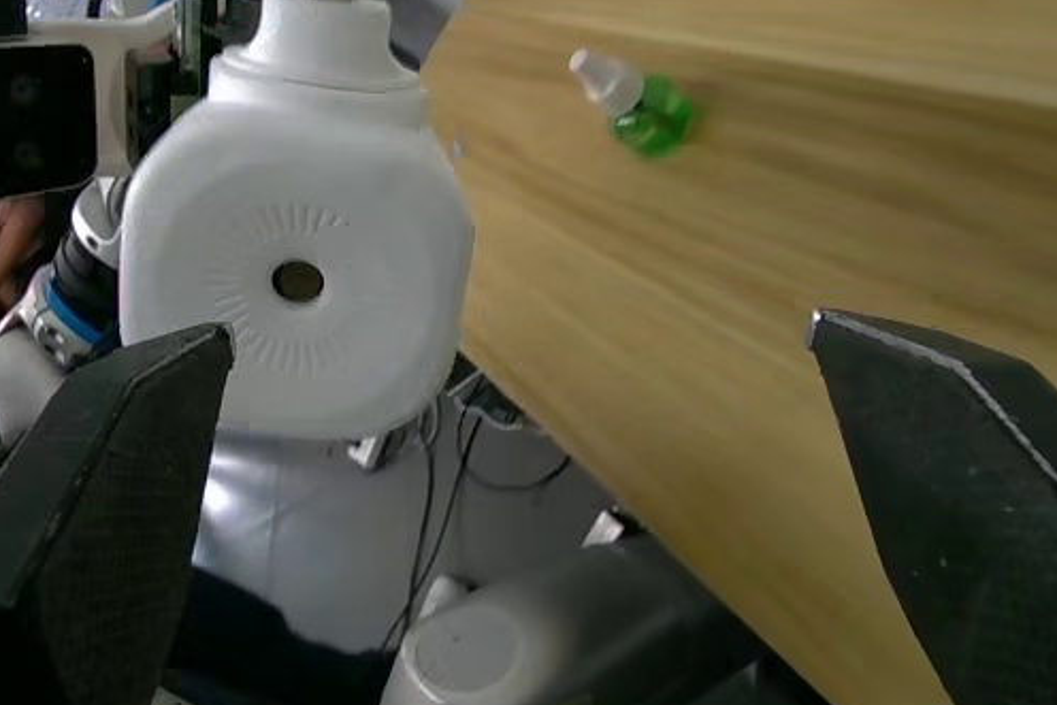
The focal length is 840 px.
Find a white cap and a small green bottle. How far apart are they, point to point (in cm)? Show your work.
White cap: at (612, 84), depth ≈ 45.5 cm
Small green bottle: at (651, 111), depth ≈ 47.1 cm
Gap in the image plane ≈ 2.8 cm
Depth gap = 47.1 − 45.5 = 1.6 cm
Total distance = √(gap in the image plane² + depth gap²) = √(2.8² + 1.6²) = 3.2 cm
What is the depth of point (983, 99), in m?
0.38
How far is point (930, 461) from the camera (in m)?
0.08
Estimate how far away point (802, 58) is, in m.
0.47
